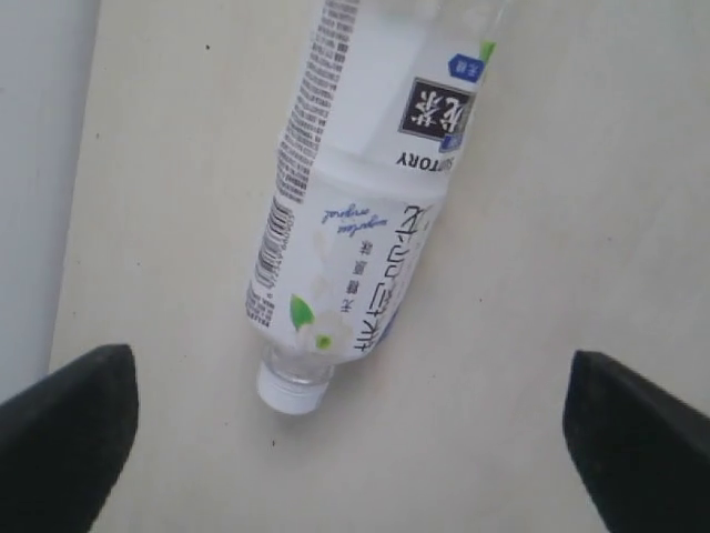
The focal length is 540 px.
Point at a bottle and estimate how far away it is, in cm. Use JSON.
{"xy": [355, 210], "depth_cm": 17.4}
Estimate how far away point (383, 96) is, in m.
0.162
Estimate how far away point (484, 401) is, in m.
0.231
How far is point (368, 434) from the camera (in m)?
0.260
